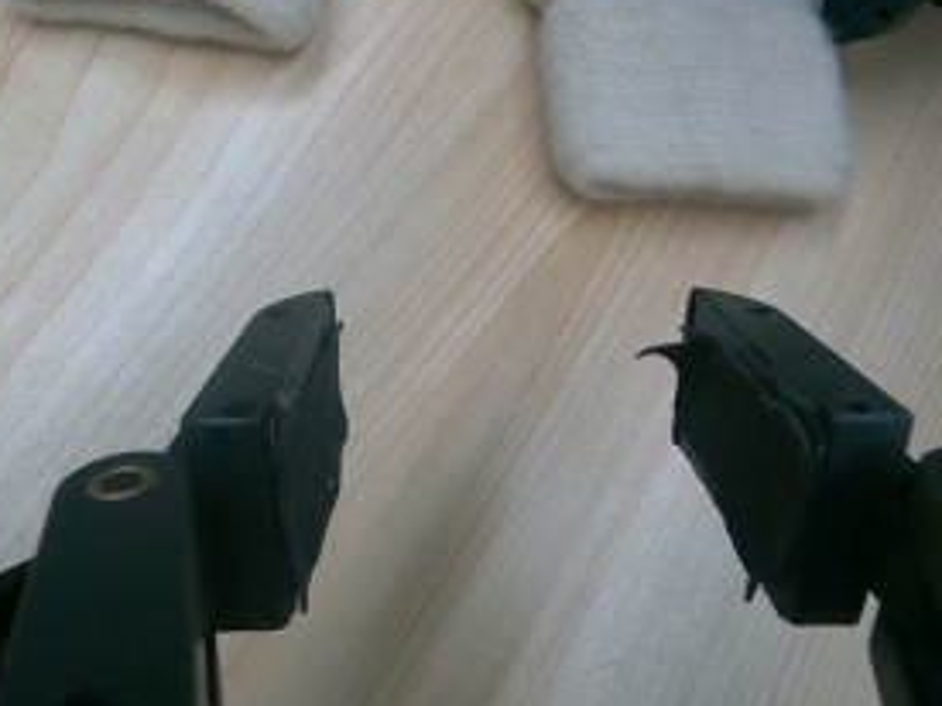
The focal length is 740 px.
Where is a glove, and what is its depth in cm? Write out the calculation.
Pixel: (690, 73)
Endpoints: (542, 78), (837, 78)
Span in the image = 837 - 542 = 295 px
Real span: about 7.1 cm
Distance from the camera = focal length * real span / span in the image = 740 * 7.1 / 295 = 17.8 cm
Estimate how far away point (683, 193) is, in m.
0.170
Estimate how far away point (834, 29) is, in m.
0.181
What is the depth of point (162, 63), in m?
0.176
